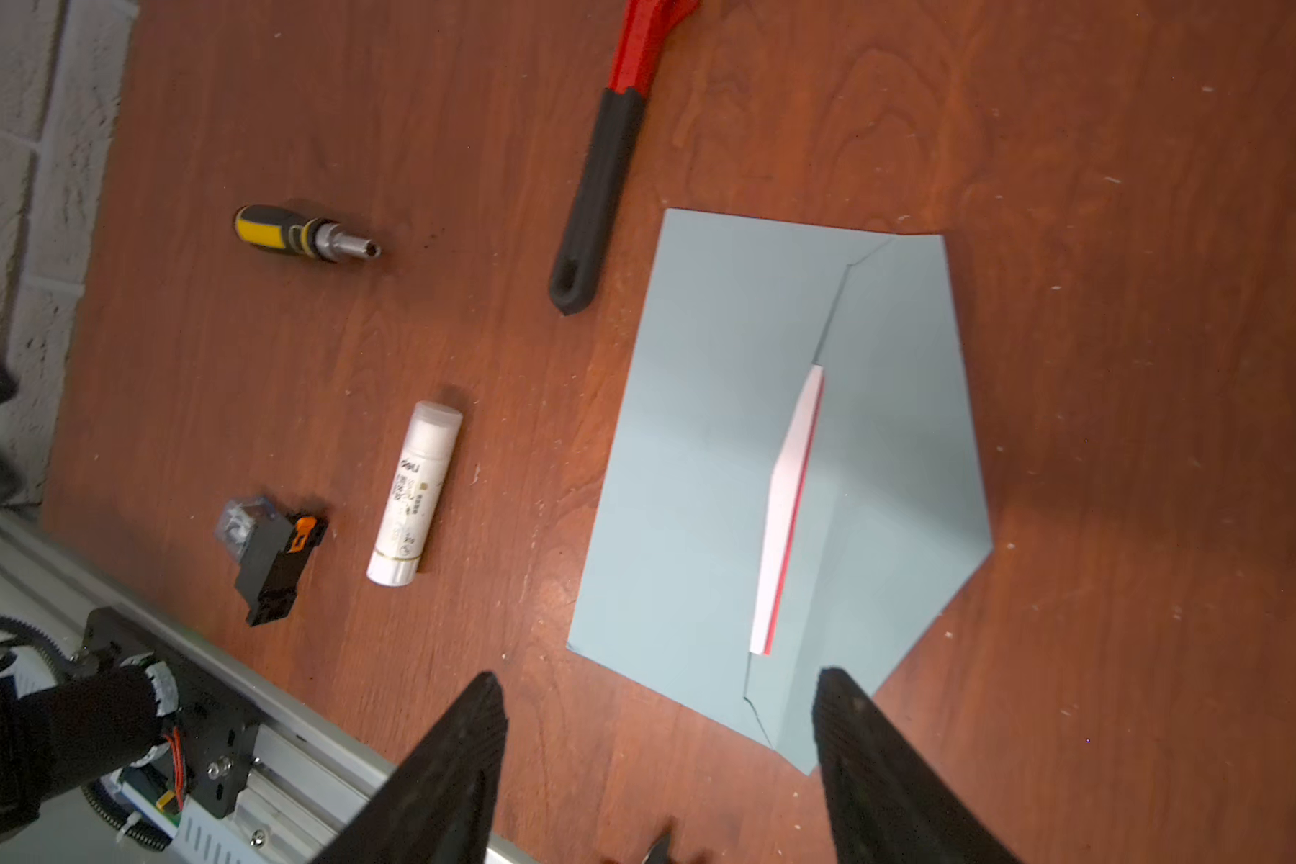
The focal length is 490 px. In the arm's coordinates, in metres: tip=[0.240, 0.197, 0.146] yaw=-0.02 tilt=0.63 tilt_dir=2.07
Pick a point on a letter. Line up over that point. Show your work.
Letter: pixel (788, 507)
Going straight down, the gripper lands at: (754, 558)
Offset right in the image ~ 0.017 m
Offset up in the image ~ 0.022 m
Image right, in the arm's axes = (cos(yaw), sin(yaw)) = (cos(-0.02), sin(-0.02)) = (1.000, -0.020)
Image up, in the arm's axes = (-sin(yaw), cos(yaw)) = (0.020, 1.000)
Move = offset right * image right + offset up * image up = 0.017 * (1.000, -0.020) + 0.022 * (0.020, 1.000) = (0.017, 0.022) m
Goal = tip + move = (0.240, 0.197) + (0.017, 0.022) = (0.257, 0.219) m
Distance to move = sqrt(0.017**2 + 0.022**2) = 0.028 m
Already lined up (within 0.02 m)? 0.028 >= 0.02, so no
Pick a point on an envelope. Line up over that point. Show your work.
Envelope: pixel (707, 448)
Going straight down, the gripper lands at: (754, 558)
Offset right in the image ~ -0.022 m
Offset up in the image ~ 0.048 m
Image right, in the arm's axes = (cos(yaw), sin(yaw)) = (cos(-0.02), sin(-0.02)) = (1.000, -0.020)
Image up, in the arm's axes = (-sin(yaw), cos(yaw)) = (0.020, 1.000)
Move = offset right * image right + offset up * image up = -0.022 * (1.000, -0.020) + 0.048 * (0.020, 1.000) = (-0.021, 0.048) m
Goal = tip + move = (0.240, 0.197) + (-0.021, 0.048) = (0.219, 0.245) m
Distance to move = sqrt((-0.021)**2 + 0.048**2) = 0.052 m
Already lined up (within 0.02 m)? 0.052 >= 0.02, so no
